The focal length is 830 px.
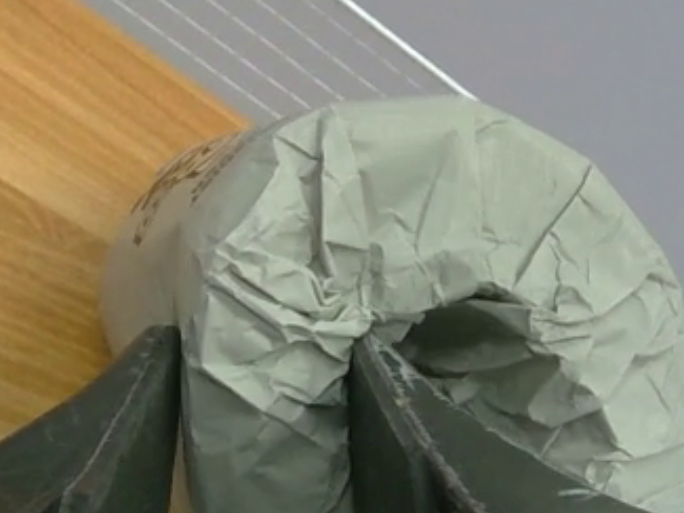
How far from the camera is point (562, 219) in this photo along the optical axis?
14.5 centimetres

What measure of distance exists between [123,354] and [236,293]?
0.030m

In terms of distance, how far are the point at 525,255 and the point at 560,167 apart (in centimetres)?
1.7

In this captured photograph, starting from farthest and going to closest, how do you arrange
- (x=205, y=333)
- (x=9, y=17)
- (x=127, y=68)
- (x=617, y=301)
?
(x=127, y=68)
(x=9, y=17)
(x=617, y=301)
(x=205, y=333)

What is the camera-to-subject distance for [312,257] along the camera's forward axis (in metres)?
0.134

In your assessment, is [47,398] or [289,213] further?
[289,213]

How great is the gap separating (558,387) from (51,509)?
0.311ft

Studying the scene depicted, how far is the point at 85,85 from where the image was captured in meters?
0.278

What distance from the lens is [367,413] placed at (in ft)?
0.348

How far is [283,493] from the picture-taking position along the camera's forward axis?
130 millimetres

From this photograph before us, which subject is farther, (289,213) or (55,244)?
(55,244)

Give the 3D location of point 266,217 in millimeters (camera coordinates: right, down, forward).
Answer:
(-12, -6, 132)

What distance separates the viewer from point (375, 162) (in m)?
0.137

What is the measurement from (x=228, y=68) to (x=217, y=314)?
222 mm

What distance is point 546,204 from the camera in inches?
5.68

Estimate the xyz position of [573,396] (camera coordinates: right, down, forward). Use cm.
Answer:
(3.7, 2.2, 14.1)

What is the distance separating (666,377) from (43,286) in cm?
16.6

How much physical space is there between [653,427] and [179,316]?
8.1cm

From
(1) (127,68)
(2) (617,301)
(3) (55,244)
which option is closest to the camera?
(2) (617,301)

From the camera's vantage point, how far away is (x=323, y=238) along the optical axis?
13.3 centimetres

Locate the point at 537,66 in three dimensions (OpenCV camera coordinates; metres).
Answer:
(0.106, -0.104, 0.457)

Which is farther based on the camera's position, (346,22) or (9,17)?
(346,22)

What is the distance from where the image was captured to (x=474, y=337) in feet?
0.486
